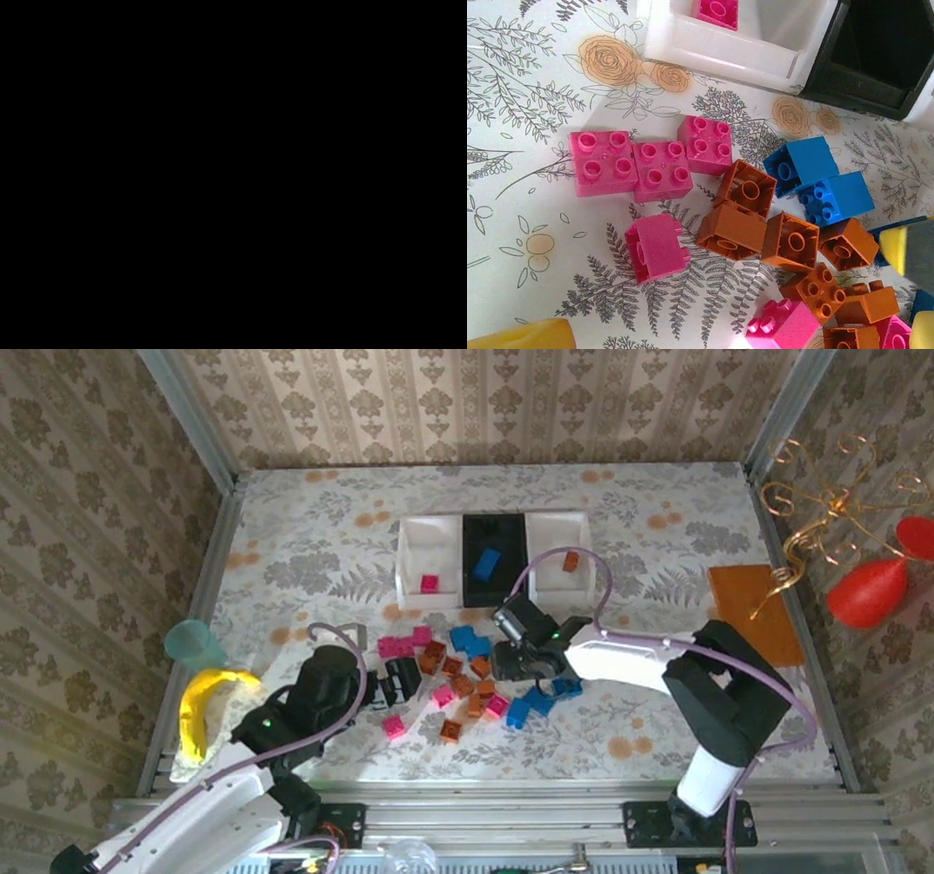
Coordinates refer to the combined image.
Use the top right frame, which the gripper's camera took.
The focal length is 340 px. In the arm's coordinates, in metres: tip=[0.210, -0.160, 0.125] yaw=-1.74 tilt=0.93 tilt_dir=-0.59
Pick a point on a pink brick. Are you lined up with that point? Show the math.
Pink brick: at (784, 328)
Where the gripper would land if lowered straight down: (644, 336)
Offset right in the picture ≈ 0.071 m
Offset up in the picture ≈ 0.003 m
Picture right, in the arm's axes = (cos(yaw), sin(yaw)) = (cos(-1.74), sin(-1.74)) = (-0.168, -0.986)
Picture up, in the arm's axes = (-sin(yaw), cos(yaw)) = (0.986, -0.168)
Move = offset right · picture right + offset up · picture up = 0.071 · (-0.168, -0.986) + 0.003 · (0.986, -0.168) = (-0.009, -0.071) m
New position = tip + move = (0.210, -0.160) + (-0.009, -0.071) = (0.201, -0.231) m
Distance to move = √((-0.009)² + (-0.071)²) = 0.072 m
Lined up (within 0.02 m)? 0.072 ≥ 0.02, so no
